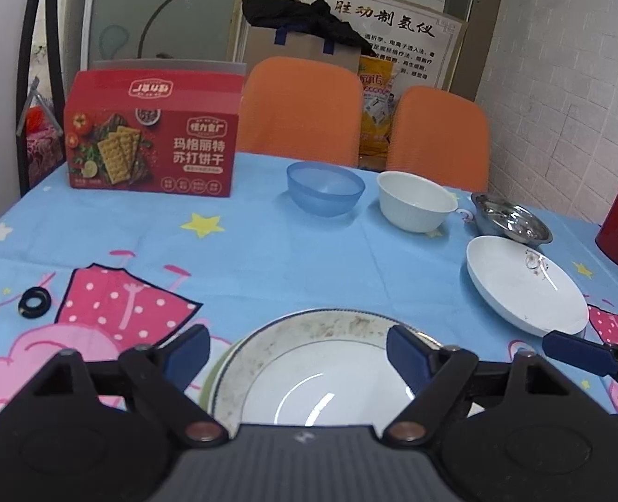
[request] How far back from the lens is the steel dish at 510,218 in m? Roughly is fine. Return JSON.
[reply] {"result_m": 0.48}
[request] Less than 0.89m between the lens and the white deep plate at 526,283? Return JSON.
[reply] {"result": true}
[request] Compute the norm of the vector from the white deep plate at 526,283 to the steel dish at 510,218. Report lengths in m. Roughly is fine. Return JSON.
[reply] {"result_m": 0.14}
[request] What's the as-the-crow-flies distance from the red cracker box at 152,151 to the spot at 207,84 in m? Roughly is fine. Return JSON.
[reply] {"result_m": 0.10}
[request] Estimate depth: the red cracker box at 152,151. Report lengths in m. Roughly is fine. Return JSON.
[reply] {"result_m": 0.38}
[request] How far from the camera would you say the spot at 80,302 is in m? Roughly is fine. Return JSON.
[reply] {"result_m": 0.24}
